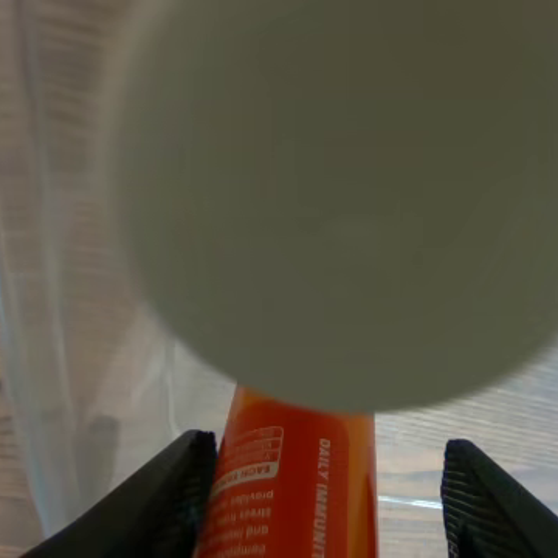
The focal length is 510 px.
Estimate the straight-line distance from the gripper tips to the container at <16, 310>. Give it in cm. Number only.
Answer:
13.2
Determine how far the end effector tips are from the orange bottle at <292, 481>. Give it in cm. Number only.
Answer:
2.1
